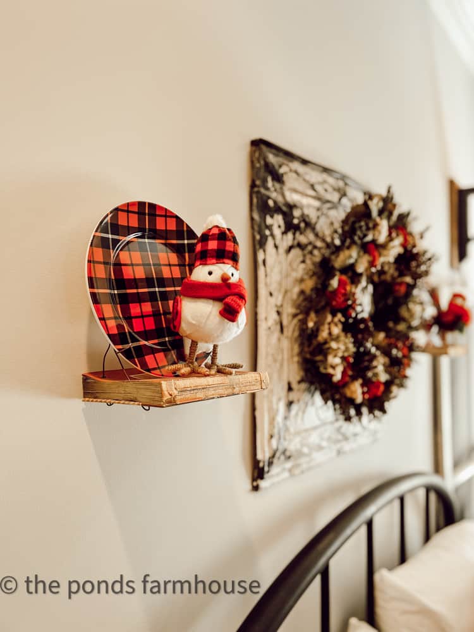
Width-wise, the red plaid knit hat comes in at 5.4 cm.
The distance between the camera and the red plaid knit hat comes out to 104.3 cm.
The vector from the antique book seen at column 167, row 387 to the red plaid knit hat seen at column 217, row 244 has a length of 20.0 cm.
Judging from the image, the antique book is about 23.0 cm long.
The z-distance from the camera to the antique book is 96.7 cm.
